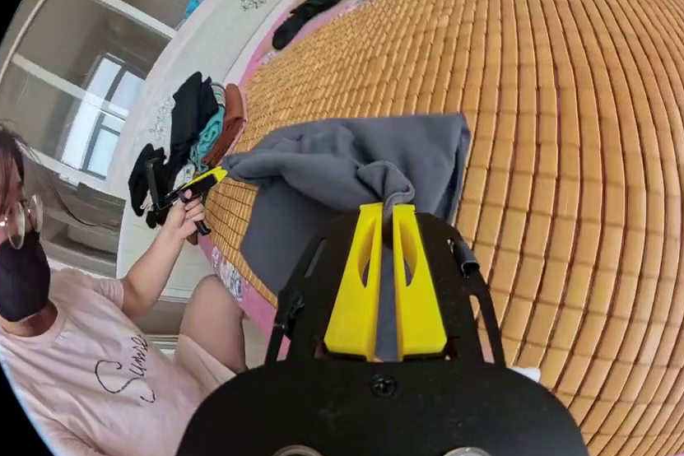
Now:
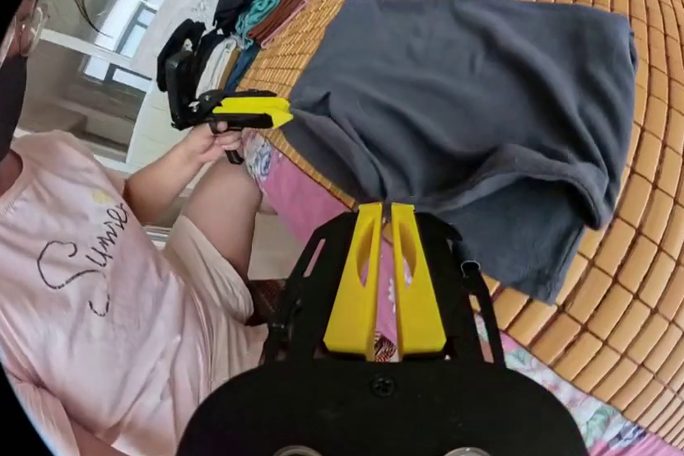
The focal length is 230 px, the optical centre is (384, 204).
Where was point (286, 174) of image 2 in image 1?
[254, 298]
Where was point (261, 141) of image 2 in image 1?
[231, 268]
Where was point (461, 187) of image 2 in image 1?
hidden
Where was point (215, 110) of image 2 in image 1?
moved
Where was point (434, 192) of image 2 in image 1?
hidden
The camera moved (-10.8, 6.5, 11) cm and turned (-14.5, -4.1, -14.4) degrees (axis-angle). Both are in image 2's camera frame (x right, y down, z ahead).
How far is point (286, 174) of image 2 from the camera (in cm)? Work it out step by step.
In image 1: (254, 298)
Lens distortion: too large to triangulate
Estimated depth ~ 35.3 cm
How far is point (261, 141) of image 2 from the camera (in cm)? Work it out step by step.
In image 1: (231, 268)
Lens distortion: too large to triangulate
Estimated depth ~ 43.7 cm
